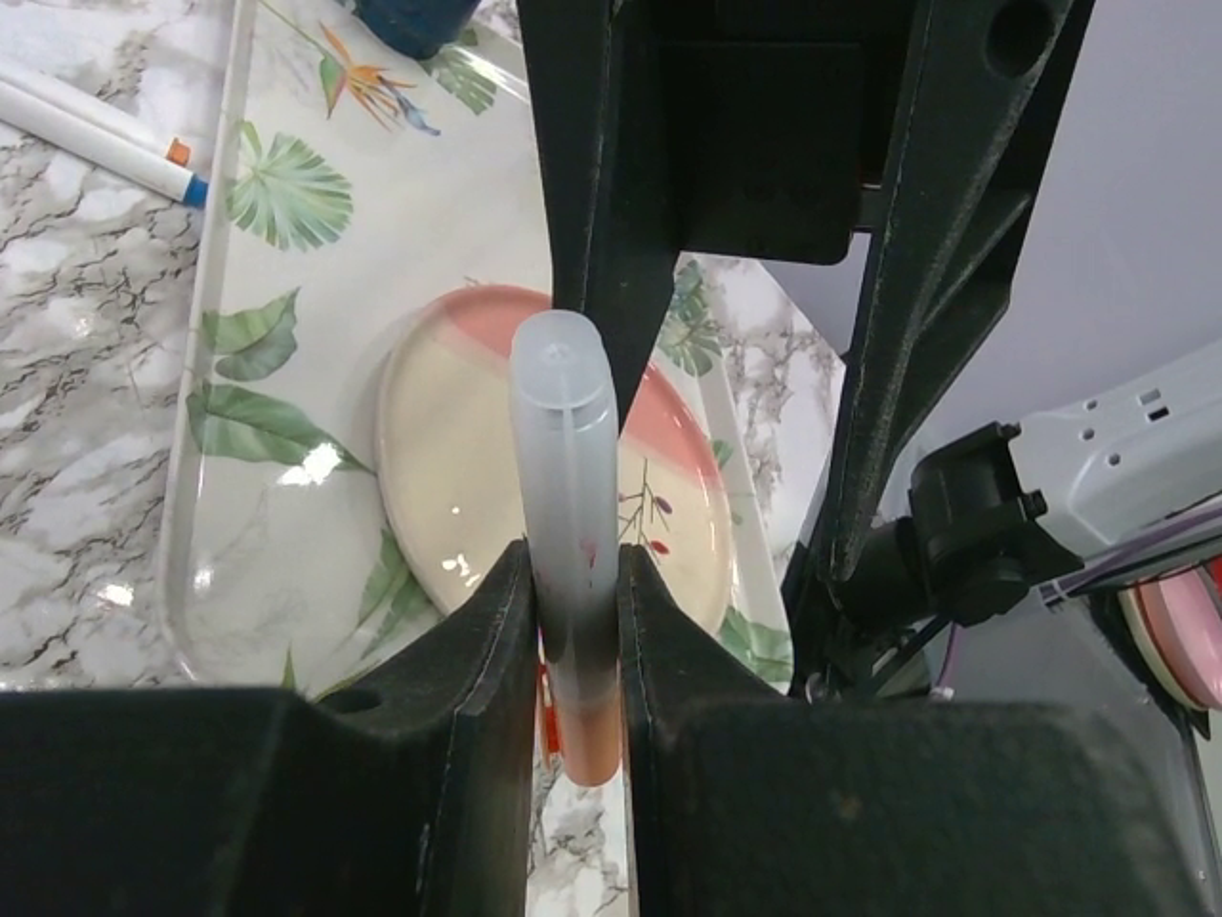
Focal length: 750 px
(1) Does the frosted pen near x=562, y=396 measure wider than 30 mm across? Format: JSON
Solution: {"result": false}
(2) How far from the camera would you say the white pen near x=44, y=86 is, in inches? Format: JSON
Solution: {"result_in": 10.9}
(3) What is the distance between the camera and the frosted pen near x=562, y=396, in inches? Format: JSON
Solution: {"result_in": 3.7}
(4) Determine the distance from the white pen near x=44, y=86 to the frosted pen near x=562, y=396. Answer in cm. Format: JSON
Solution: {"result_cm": 30.6}
